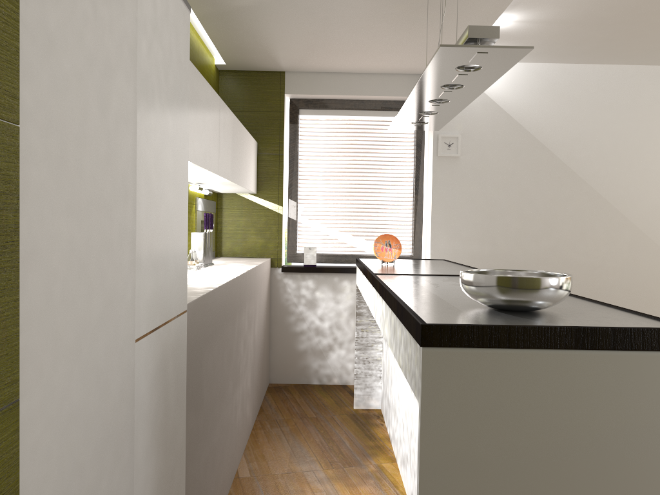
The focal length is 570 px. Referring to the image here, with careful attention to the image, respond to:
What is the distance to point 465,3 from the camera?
3.31 meters

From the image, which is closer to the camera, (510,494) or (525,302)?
(510,494)

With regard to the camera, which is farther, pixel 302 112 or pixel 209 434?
pixel 302 112

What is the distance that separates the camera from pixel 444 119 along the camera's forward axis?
327 cm

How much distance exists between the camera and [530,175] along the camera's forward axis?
4.77 m

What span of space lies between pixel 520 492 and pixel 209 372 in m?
1.38

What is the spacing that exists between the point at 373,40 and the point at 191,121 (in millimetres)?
1951

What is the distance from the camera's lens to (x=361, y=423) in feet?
13.0

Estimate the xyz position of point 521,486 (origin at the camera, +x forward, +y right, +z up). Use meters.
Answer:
(1.35, 0.45, -0.56)

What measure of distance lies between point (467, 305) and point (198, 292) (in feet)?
3.64

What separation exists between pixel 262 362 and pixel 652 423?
3.28 m

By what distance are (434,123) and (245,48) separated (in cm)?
166

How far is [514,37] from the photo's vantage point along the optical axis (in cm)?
412

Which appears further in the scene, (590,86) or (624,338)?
(590,86)

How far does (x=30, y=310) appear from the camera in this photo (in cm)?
90

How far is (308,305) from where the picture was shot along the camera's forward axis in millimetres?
4913

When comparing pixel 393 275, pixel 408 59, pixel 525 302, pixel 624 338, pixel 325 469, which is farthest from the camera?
pixel 408 59

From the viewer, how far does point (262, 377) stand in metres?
4.40

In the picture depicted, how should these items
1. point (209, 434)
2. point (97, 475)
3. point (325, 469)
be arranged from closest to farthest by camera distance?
1. point (97, 475)
2. point (209, 434)
3. point (325, 469)

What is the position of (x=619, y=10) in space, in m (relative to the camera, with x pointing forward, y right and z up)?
(3.59, 1.82, 1.49)

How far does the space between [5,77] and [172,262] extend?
97cm

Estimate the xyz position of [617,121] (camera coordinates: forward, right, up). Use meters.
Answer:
(4.76, 2.40, 1.05)

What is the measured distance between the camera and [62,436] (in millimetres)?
1023
